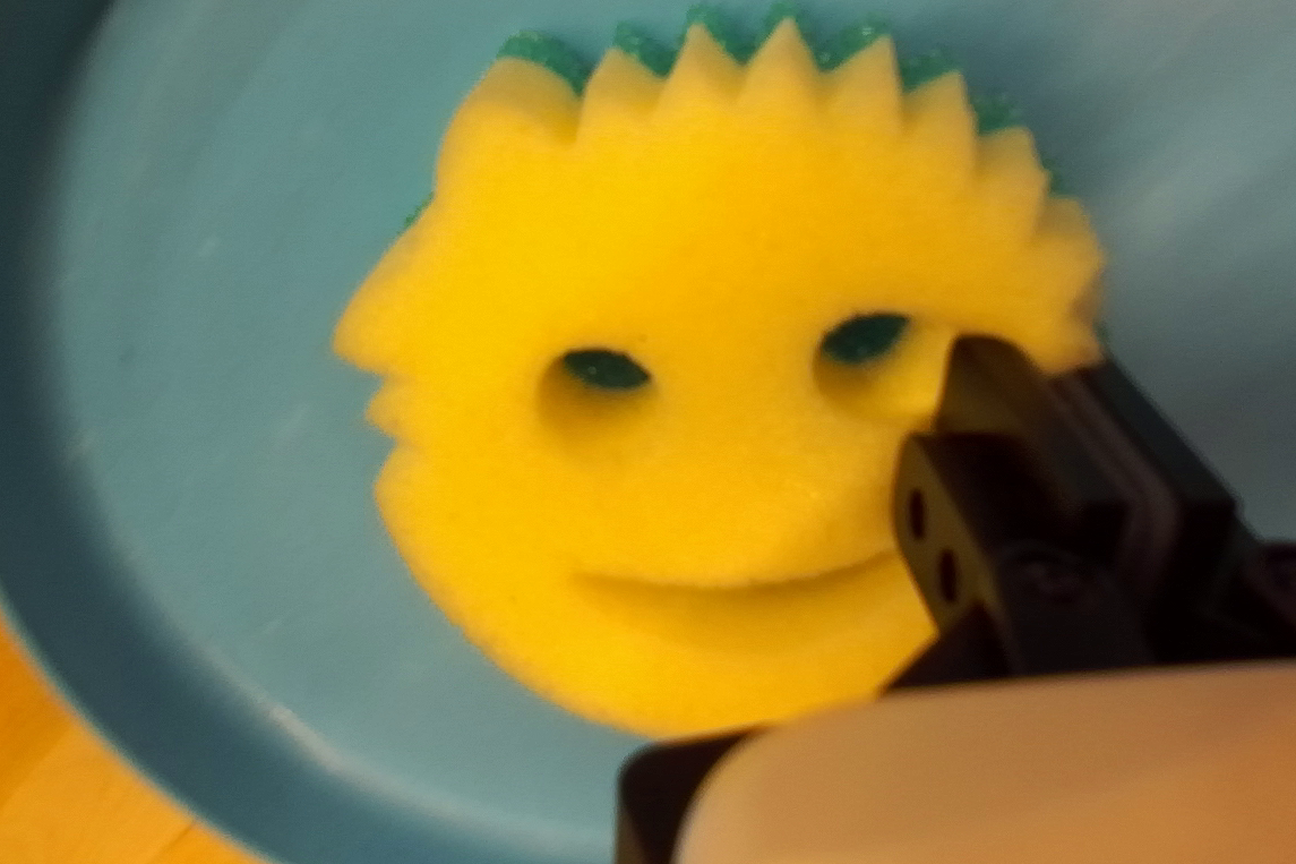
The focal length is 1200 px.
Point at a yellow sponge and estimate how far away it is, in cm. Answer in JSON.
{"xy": [707, 261], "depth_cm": 14.5}
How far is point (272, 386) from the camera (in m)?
0.208
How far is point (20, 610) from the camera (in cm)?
21.0
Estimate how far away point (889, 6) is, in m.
0.167
